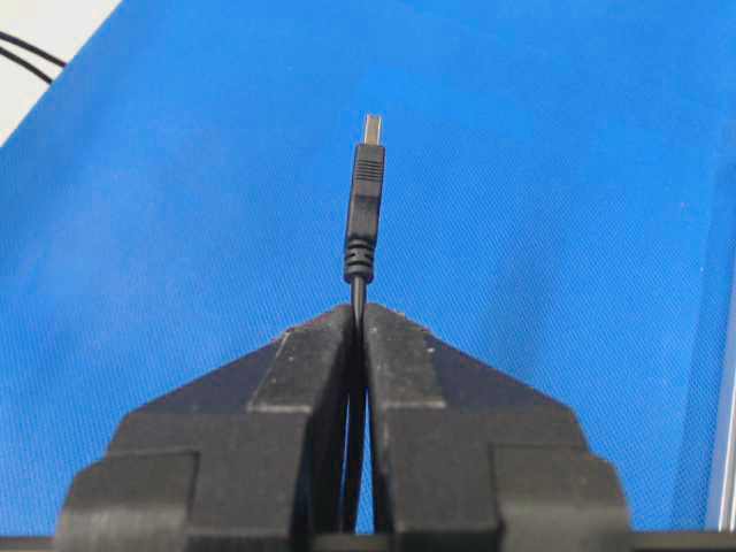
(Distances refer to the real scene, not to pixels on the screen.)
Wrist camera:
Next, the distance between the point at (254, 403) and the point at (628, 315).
19.2 cm.
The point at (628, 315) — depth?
24.8 cm.
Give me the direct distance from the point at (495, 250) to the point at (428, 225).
2.5 cm.
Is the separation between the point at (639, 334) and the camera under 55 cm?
Yes.
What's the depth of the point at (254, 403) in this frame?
8.5 cm.
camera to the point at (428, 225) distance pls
26.4 cm.
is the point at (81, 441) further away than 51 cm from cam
No.
